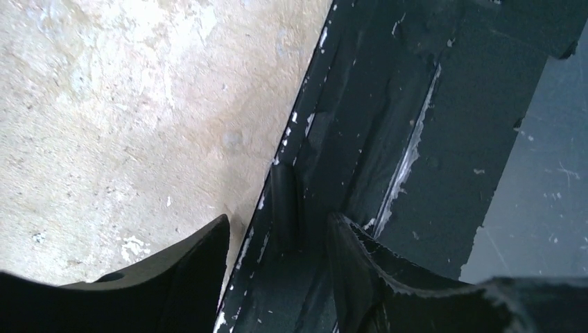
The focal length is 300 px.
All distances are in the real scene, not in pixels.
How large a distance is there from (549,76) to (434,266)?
11.4 centimetres

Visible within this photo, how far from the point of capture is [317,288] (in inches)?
6.02

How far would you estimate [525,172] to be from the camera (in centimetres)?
15.2

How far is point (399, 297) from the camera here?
0.199ft

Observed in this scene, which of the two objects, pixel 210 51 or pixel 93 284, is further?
pixel 210 51

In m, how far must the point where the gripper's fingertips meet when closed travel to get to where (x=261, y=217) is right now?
0.012

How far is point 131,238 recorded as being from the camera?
15.1cm

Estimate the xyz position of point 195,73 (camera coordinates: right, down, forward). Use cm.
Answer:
(-5.2, -4.8, 15.0)

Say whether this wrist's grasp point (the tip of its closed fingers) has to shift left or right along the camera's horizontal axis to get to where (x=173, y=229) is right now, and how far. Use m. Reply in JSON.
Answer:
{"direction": "left", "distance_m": 0.056}

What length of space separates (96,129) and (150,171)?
0.034 metres

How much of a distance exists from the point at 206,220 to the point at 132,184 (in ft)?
0.137

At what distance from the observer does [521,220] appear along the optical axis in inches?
6.03

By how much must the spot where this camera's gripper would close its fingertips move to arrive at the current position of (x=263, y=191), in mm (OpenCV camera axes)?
(-10, -13, 5)

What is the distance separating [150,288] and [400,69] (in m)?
0.142

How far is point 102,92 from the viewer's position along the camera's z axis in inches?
5.82

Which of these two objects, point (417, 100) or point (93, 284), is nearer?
point (93, 284)

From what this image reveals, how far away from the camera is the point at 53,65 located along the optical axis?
14.6 centimetres

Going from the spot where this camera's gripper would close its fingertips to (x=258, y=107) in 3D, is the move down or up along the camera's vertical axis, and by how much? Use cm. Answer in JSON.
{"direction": "up", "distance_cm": 5.5}

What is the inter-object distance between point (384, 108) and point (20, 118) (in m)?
0.182

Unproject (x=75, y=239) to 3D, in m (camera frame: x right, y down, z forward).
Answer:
(-0.114, 0.036, 0.150)

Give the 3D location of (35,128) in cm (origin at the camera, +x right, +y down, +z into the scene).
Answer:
(-13.2, -2.0, 14.7)

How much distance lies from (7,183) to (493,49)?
0.830 ft

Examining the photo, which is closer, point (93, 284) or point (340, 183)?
point (93, 284)

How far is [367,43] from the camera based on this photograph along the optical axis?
5.89 inches

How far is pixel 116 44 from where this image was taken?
0.147 m
